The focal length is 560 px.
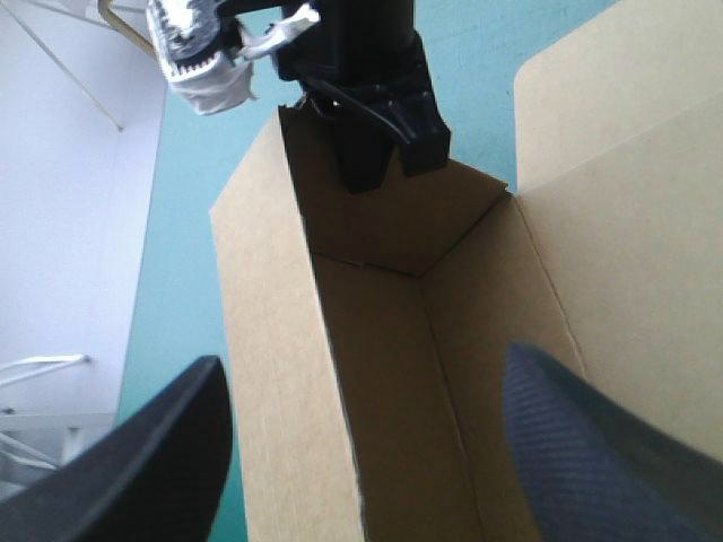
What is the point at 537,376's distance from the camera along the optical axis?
0.10 metres

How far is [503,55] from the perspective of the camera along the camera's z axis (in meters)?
0.44

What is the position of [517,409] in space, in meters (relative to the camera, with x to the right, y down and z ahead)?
(0.031, 0.032, 0.109)

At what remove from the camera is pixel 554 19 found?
16.65 inches

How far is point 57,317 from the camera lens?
190.1 cm

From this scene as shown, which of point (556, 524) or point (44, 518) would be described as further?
point (556, 524)

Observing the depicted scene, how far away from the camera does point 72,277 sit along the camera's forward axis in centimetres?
196.2

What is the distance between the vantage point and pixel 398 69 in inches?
9.46

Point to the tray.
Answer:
(463, 339)

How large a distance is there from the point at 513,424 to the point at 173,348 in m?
0.57

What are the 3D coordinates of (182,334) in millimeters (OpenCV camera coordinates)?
(-194, 102, 624)

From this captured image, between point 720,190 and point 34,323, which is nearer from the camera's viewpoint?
point 720,190

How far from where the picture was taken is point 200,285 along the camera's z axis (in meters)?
0.62

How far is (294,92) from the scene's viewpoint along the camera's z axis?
0.59 metres

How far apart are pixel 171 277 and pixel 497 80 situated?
0.43 metres

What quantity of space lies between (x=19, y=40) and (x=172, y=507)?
2448 mm

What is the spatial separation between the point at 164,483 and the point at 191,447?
11mm

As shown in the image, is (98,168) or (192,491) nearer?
(192,491)
